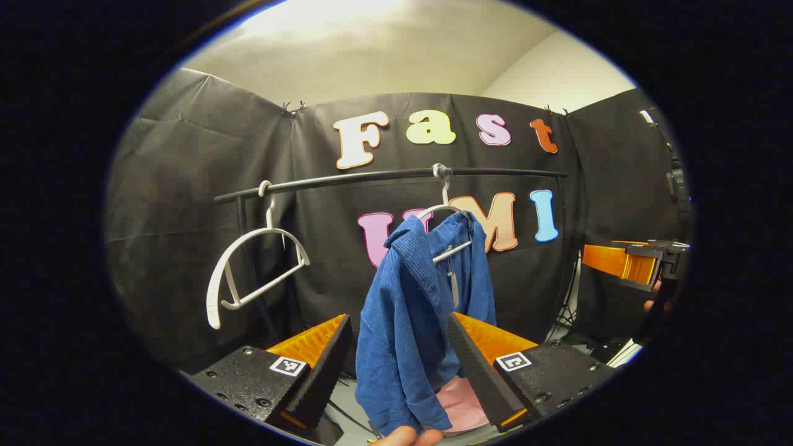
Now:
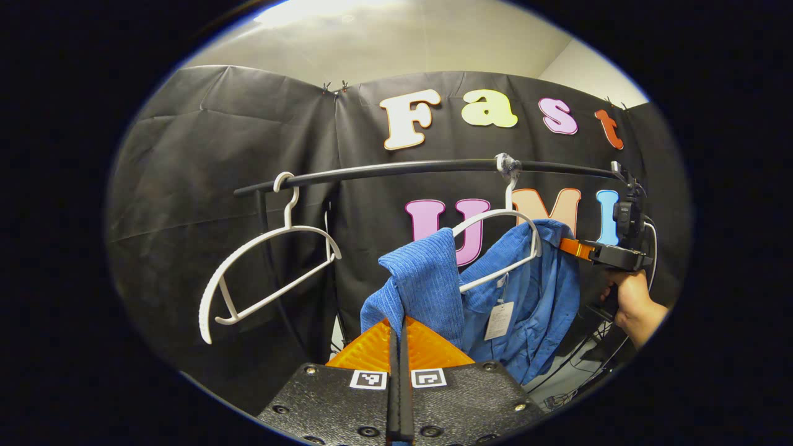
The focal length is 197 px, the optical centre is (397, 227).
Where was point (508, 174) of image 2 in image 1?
[442, 179]
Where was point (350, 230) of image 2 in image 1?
[307, 244]
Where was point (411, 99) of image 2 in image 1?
[362, 121]
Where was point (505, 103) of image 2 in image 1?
[445, 121]
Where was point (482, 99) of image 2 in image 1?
[425, 119]
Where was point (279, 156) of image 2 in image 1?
[242, 173]
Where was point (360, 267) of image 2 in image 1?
[319, 281]
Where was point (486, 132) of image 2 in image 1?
[427, 150]
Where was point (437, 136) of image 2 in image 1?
[384, 155]
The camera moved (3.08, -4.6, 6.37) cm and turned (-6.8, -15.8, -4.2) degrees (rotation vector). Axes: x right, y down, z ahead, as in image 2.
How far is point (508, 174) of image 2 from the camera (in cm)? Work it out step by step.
Match in image 1: (442, 179)
Lens distortion: too large to triangulate
Depth ≈ 23.1 cm
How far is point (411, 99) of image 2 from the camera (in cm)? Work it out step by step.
Match in image 1: (362, 121)
Lens distortion: too large to triangulate
Depth ≈ 65.9 cm
